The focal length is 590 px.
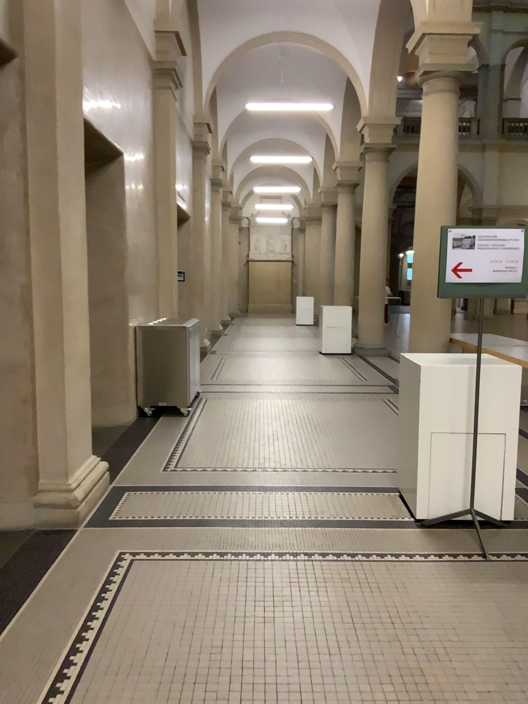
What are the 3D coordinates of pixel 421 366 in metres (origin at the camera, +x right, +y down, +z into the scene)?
(0.96, 0.10, 3.63)

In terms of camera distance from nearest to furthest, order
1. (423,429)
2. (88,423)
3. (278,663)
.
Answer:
(278,663) → (423,429) → (88,423)

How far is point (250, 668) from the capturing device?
227 centimetres

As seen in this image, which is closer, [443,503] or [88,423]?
[443,503]

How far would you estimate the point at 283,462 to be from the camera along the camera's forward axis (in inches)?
189

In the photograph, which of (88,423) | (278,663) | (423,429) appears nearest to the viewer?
(278,663)

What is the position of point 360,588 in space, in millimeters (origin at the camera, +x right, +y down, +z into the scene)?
(465, 1166, 2859)

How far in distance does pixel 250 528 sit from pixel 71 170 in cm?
239

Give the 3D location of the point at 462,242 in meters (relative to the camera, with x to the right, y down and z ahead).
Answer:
(1.11, -0.61, 3.30)

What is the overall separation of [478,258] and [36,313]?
8.44 feet

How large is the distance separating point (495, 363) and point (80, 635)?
2691 millimetres

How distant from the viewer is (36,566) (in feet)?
10.1

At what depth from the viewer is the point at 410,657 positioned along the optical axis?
2.34 metres

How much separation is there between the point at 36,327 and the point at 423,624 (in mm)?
2593

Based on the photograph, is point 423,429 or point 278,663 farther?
point 423,429

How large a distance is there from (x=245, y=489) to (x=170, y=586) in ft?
4.48

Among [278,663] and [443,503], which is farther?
[443,503]

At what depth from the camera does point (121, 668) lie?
7.44 feet

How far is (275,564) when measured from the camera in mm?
3111

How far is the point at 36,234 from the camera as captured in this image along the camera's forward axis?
11.1ft

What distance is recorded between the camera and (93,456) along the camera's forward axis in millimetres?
4215

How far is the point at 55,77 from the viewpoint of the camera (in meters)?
3.38

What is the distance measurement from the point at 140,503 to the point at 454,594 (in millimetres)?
2064
